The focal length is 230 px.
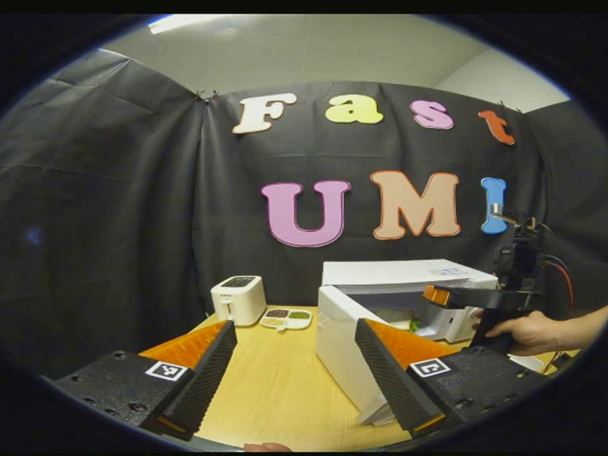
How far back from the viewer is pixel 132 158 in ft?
1.792

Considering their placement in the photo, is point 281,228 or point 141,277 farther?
point 281,228

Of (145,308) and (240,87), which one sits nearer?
(145,308)

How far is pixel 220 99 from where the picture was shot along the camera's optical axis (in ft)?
2.525

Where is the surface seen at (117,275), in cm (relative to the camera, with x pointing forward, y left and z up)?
(49.5, 55.4, -15.4)

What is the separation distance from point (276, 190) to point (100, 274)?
66.1 cm

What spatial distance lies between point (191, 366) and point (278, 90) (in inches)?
38.28

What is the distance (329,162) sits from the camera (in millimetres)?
768

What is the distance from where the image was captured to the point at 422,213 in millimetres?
756

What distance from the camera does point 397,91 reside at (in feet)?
2.342

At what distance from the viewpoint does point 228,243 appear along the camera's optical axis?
32.03 inches

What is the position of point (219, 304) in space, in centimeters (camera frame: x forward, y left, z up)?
(59.3, 24.4, -25.0)

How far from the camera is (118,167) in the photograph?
499 mm

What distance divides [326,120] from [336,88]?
184 millimetres

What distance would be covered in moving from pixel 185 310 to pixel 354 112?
107.2cm

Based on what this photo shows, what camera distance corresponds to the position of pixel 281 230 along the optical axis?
0.799m

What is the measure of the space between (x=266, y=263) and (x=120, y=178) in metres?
0.606

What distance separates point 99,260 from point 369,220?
88.0cm

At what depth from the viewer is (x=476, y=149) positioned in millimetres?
711

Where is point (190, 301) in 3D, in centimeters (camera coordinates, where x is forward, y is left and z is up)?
(77.4, 44.6, -32.3)
